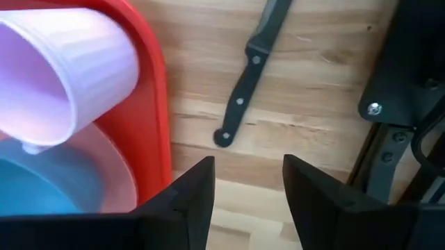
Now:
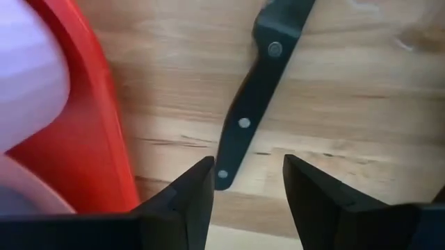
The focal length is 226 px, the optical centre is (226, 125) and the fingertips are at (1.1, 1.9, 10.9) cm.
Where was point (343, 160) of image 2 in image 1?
[301, 129]
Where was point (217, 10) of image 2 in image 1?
[227, 37]
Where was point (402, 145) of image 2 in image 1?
[336, 119]
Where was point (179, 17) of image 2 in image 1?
[205, 39]
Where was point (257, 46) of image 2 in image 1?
[247, 58]
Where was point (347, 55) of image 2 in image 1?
[296, 64]
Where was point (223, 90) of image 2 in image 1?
[228, 83]
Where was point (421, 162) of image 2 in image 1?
[348, 130]
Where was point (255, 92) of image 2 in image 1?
[246, 84]
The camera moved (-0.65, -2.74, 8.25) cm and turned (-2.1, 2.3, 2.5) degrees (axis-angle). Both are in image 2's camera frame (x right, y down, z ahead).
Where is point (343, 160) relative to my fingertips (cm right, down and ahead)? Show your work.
In image 1: (301, 129)
Lens distortion: small
With the camera's turn undone = (301, 129) rotated by (2.1, -2.3, -2.5) degrees = (291, 118)
Disparity in x = 291 − 343 = -52 px
Pixels from centre = 291 − 226 = 65 px
Depth = (focal length × move right − pixels from centre × move ahead) ÷ disparity = (226 × (-0.65) − 65 × 8.25) ÷ (-52) = (-146.9 − 536.25) ÷ (-52) = -683.15 ÷ (-52) = 13.1 cm
Right of the camera = (x − centre x) × depth ÷ focal length = (343 − 226) × 13.1 ÷ 226 = 6.8 cm
Down from the camera = (y − centre y) × depth ÷ focal length = (160 − 125) × 13.1 ÷ 226 = 2.0 cm
Offset = (right, down, depth) − fingertips = (6.8, 2.0, 13.1) − (1.1, 1.9, 10.9) = (5.7, 0.1, 2.2) cm
Between the fingers? no
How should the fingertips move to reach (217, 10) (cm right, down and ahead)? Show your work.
In image 1: (227, 37)
Lens distortion: small, but the point shifts too little to triangulate reliably
Estimated depth ≈ 10.2 cm
Right of the camera = (x − centre x) × depth ÷ focal length = (217 − 226) × 10.2 ÷ 226 = -0.4 cm
Down from the camera = (y − centre y) × depth ÷ focal length = (10 − 125) × 10.2 ÷ 226 = -5.2 cm
Offset = (right, down, depth) − fingertips = (-0.4, -5.2, 10.2) − (1.1, 1.9, 10.9) = (-1.5, -7.1, -0.7) cm
Between the fingers? no
